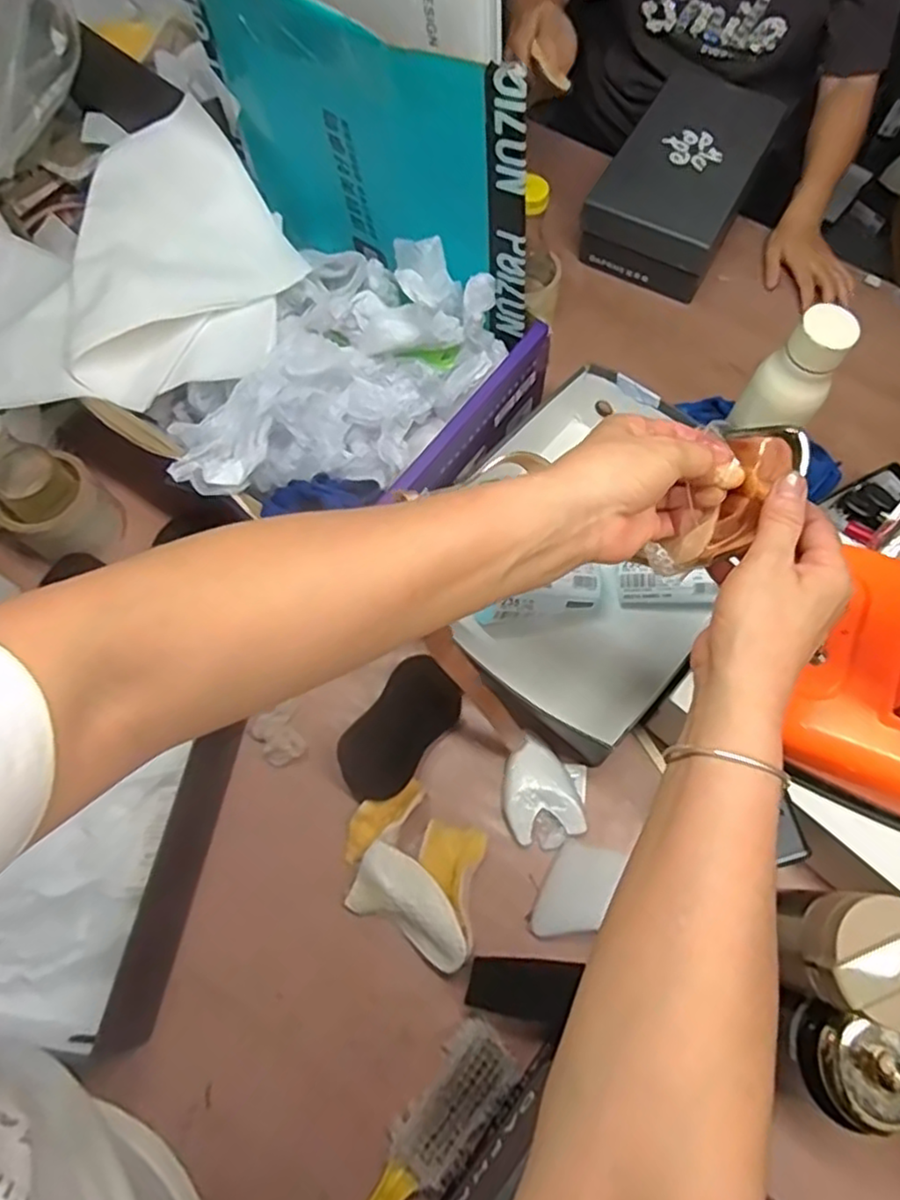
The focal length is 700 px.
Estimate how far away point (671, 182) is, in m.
0.848
